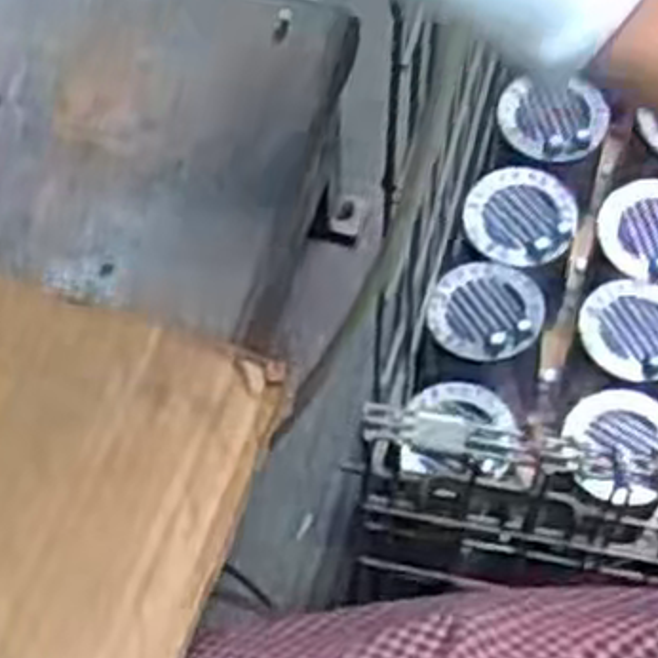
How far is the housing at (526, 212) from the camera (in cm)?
106.9
